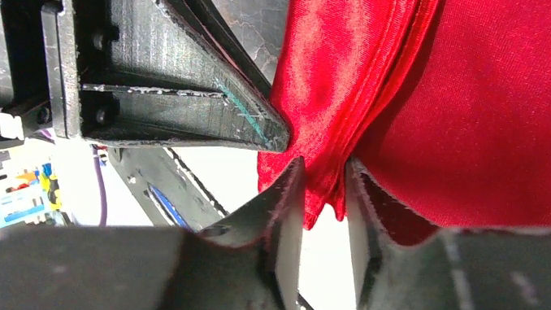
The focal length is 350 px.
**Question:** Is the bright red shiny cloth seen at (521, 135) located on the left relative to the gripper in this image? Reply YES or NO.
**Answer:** NO

